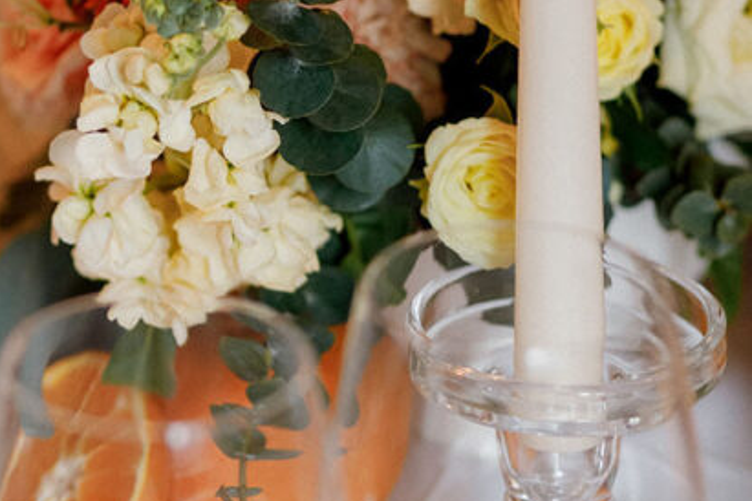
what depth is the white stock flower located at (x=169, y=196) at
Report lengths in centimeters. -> 102.5
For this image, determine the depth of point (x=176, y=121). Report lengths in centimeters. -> 98.5
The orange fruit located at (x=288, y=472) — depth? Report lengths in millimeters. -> 883
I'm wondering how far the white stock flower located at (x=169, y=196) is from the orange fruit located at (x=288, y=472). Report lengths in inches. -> 6.2
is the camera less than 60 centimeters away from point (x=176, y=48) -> no
